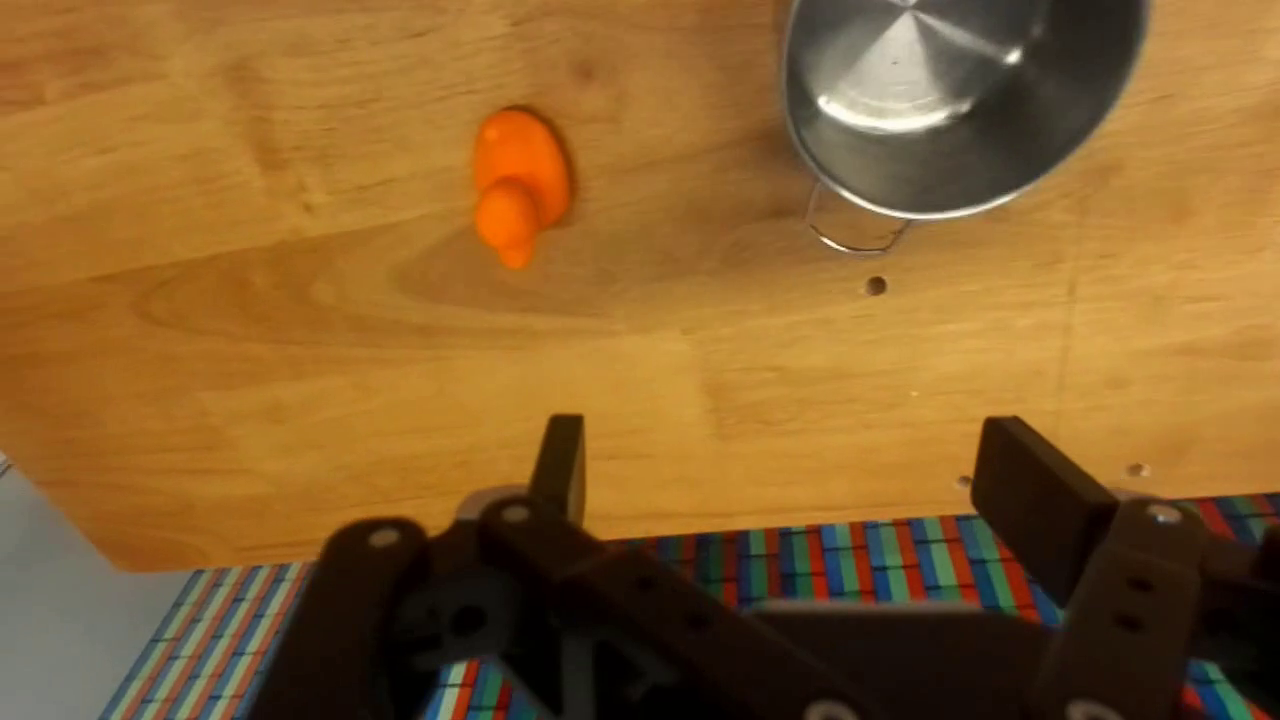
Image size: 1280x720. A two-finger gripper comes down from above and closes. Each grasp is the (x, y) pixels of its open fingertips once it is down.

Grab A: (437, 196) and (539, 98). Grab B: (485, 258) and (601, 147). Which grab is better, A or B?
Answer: B

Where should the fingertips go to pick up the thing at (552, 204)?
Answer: [[439, 197], [596, 184]]

